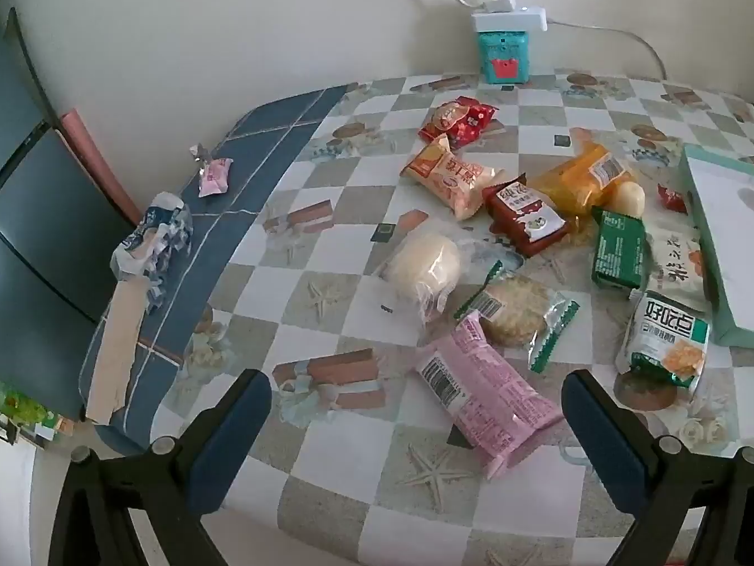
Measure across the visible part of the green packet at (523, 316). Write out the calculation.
Real span ≈ 6.8 cm
Endpoints: (481, 287), (558, 339)
Span in the image = √((558 - 481)² + (339 - 287)²) = 93 px
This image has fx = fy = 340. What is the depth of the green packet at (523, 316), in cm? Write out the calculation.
Depth = focal length · real span / span in the image = 340 · 6.8 / 93 = 24.9 cm
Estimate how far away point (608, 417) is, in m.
0.07
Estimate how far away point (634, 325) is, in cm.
20.5
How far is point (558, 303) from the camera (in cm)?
23.4
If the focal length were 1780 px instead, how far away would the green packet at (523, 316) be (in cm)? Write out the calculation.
Depth = focal length · real span / span in the image = 1780 · 6.8 / 93 = 130.2 cm
